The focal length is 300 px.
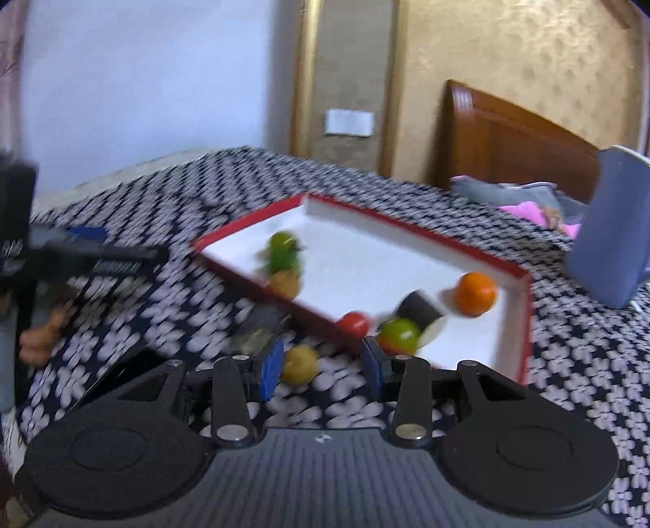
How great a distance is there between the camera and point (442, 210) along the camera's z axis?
51.5cm

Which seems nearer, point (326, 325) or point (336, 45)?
point (326, 325)

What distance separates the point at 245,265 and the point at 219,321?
9.2 cm

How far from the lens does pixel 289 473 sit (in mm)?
46

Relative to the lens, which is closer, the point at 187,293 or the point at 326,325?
the point at 326,325

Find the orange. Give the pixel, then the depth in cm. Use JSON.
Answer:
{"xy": [475, 295], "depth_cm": 25.7}

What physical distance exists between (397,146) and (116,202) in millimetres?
1020

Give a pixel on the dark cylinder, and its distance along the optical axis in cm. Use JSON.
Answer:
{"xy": [423, 315], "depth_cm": 22.2}

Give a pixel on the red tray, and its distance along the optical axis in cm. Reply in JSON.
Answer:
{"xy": [386, 247], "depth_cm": 36.5}

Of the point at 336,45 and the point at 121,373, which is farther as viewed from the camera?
the point at 336,45

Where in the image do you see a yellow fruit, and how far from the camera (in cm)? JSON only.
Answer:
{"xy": [300, 364], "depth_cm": 19.6}

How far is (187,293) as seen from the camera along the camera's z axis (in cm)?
27.0

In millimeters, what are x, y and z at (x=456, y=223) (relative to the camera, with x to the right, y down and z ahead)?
(227, -80, 474)

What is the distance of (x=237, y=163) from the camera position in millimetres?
698

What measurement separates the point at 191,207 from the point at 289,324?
1.027ft

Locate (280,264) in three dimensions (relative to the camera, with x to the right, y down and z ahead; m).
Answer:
(-0.039, -0.006, 0.283)

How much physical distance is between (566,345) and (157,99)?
1.22 metres

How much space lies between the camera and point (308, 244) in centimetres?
36.2

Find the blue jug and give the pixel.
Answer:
(609, 232)

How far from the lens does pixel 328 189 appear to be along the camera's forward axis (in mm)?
567

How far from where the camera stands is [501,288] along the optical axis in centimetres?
30.6

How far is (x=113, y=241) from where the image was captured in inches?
13.74
